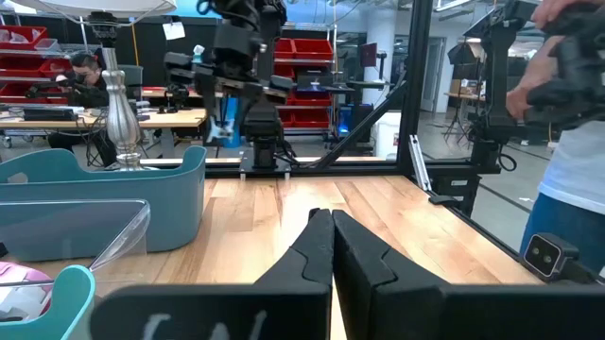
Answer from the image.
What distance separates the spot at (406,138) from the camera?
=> 77.9 centimeters.
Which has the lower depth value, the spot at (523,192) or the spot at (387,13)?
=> The spot at (523,192).
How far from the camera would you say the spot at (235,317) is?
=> 3.4 centimeters.
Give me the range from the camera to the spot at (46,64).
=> 376.7 centimeters.
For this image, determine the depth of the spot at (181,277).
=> 38.9 centimeters.
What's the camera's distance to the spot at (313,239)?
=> 8.0 centimeters.
